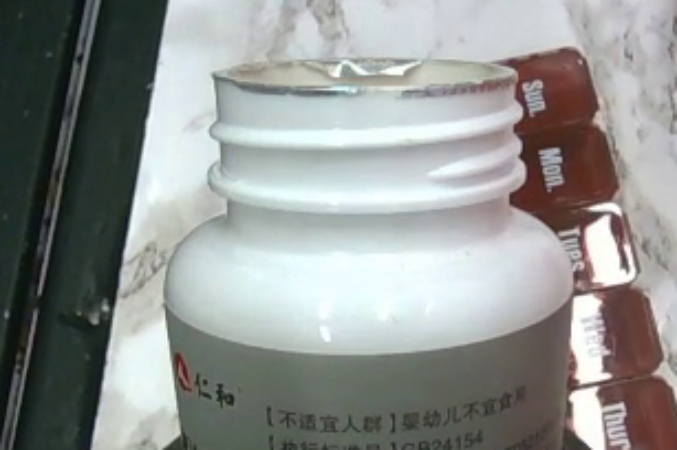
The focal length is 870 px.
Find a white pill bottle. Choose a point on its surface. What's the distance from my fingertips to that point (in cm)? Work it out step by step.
Where the fingertips would meet: at (382, 443), depth: about 14.9 cm
White pill bottle: at (371, 312), depth: about 8.8 cm
Forward = object depth - fingertip depth = 8.8 - 14.9 = -6.1 cm
Right of the fingertips: about 0.1 cm
Down from the fingertips: about -2.1 cm
Total distance = sqrt(forward^2 + right^2 + down^2) = sqrt((-6.1)^2 + 0.1^2 + (-2.1)^2) = 6.5 cm
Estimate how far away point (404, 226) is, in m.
0.090
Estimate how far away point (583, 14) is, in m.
0.320
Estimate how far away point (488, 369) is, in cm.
9.2
